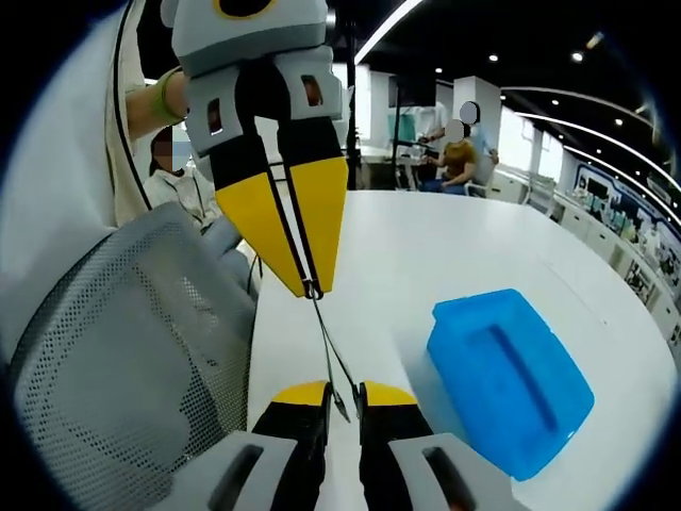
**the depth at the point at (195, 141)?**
66 mm

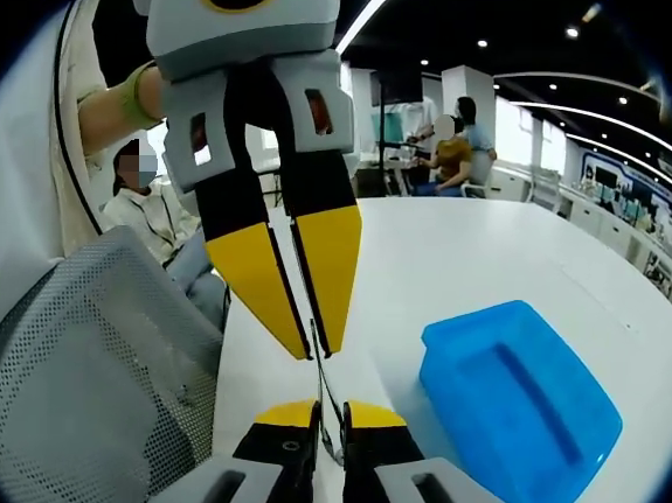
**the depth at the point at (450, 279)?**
314 mm

